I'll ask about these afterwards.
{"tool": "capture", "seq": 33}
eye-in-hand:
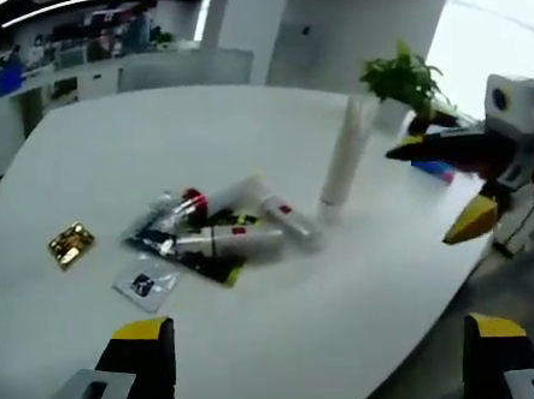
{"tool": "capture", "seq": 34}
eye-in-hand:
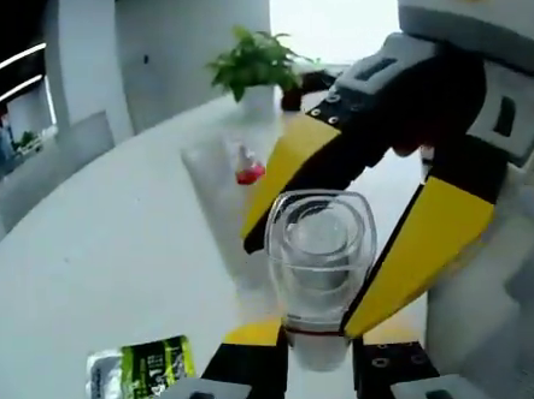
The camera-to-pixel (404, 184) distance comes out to 44 centimeters.
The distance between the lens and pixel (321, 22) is 176 centimeters.
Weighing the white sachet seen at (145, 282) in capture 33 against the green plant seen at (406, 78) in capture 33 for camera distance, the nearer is the white sachet.
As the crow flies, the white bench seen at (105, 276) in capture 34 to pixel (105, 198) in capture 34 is 32 centimeters.
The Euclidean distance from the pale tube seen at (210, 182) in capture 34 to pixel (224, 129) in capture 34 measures 72 centimeters.
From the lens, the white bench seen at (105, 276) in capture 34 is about 34 centimeters away.
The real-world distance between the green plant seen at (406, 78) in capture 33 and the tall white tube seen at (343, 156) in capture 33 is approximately 80 centimeters.
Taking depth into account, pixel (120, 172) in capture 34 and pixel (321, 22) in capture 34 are 198 centimeters apart.
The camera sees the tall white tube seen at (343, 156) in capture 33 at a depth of 31 centimeters.
